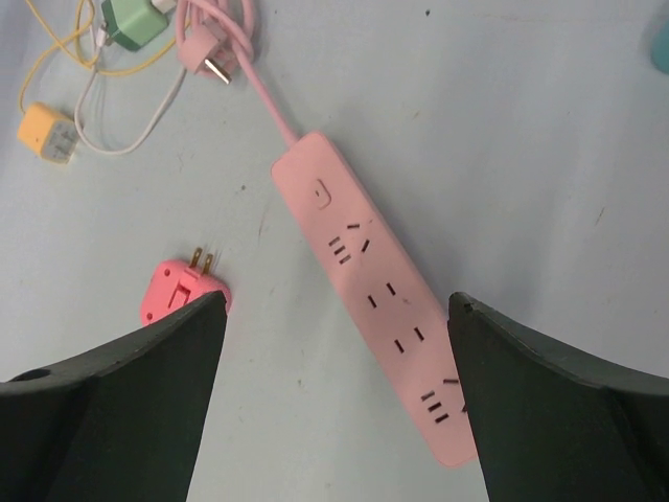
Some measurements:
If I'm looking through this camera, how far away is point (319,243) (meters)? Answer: 0.241
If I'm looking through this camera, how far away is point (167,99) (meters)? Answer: 0.336
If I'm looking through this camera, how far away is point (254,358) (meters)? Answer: 0.283
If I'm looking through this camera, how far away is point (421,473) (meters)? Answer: 0.233
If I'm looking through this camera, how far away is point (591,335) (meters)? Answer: 0.208
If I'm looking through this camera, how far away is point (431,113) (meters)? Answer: 0.253
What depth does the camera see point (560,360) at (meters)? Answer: 0.084
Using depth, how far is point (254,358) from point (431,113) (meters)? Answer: 0.199
